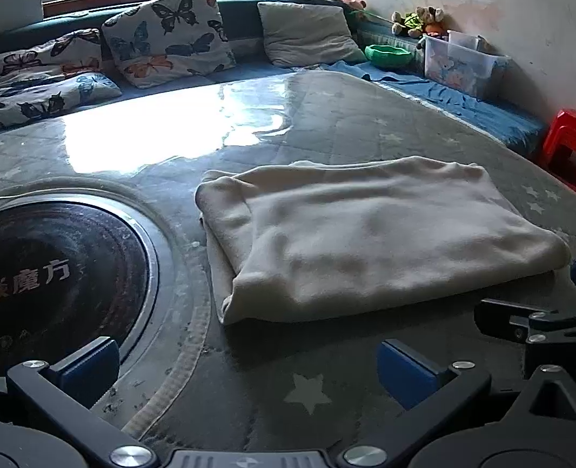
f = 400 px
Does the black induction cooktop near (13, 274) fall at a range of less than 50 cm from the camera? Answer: yep
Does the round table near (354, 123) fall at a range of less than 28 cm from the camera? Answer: nope
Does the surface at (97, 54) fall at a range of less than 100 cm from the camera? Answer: nope
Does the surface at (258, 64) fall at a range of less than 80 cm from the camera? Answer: nope
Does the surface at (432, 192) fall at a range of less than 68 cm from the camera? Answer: yep
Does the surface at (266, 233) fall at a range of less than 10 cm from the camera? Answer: nope
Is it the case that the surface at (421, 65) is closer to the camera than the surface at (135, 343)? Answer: nope
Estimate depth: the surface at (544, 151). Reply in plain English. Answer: Close to 149.2 cm.
